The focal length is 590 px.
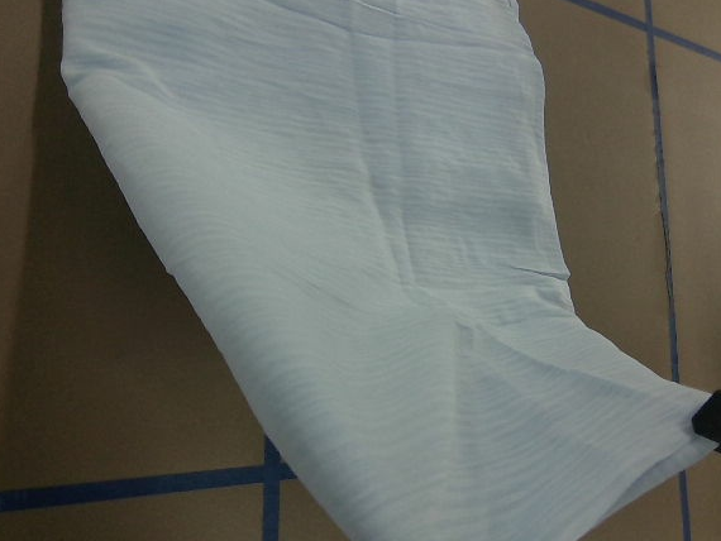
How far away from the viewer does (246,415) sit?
34.3 cm

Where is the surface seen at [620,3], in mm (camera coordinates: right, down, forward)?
(255, -263, 568)

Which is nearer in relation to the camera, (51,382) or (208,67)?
(51,382)

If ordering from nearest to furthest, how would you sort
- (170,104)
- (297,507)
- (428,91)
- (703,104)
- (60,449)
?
(60,449) → (170,104) → (297,507) → (428,91) → (703,104)

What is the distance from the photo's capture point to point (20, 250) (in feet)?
1.009

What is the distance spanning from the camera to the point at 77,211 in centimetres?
32.0

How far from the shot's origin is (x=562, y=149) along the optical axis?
0.515m

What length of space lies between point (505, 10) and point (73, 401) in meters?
0.419

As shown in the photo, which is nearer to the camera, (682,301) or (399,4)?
(399,4)

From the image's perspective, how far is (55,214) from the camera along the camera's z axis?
0.316m

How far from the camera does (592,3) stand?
54.8 cm

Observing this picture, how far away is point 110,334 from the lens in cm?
32.0

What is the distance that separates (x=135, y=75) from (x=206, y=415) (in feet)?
0.631

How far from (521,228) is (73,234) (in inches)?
11.82

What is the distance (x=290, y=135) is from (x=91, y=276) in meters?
0.141

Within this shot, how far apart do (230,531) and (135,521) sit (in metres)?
0.051

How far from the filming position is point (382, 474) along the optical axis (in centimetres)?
22.3

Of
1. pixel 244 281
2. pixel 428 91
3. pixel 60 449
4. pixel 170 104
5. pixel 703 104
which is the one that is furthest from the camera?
pixel 703 104

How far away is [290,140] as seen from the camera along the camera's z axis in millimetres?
364

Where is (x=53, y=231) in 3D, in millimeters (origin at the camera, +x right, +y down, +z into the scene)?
(-163, -21, 315)

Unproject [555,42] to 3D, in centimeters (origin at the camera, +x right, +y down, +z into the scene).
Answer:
(18.2, -21.2, 54.0)

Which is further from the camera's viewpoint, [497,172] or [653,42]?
[653,42]

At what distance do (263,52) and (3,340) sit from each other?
21.9 cm
